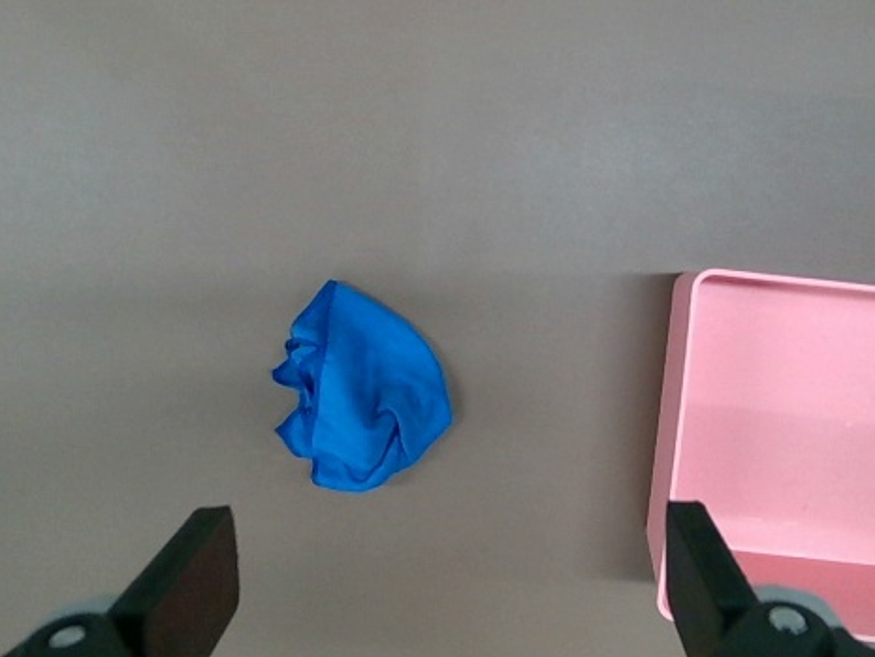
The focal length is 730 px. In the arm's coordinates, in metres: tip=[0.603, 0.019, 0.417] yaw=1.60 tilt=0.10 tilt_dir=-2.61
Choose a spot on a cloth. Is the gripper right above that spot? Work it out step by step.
Cloth: pixel (371, 409)
Spot straight below the gripper: (507, 311)
Gap right in the picture ≈ -0.103 m
Gap up in the picture ≈ -0.071 m
Picture right, in the arm's axes = (cos(yaw), sin(yaw)) = (cos(1.60), sin(1.60)) = (-0.029, 1.000)
Picture up, in the arm's axes = (-sin(yaw), cos(yaw)) = (-1.000, -0.029)
Move = gap right × picture right + gap up × picture up = -0.103 × (-0.029, 1.000) + (-0.071) × (-1.000, -0.029) = (0.074, -0.101) m
Goal = tip + move = (0.603, 0.019) + (0.074, -0.101) = (0.677, -0.082) m
Distance to move = √(0.074² + (-0.101)²) = 0.125 m
Lined up (within 0.02 m)? 0.125 ≥ 0.02, so no
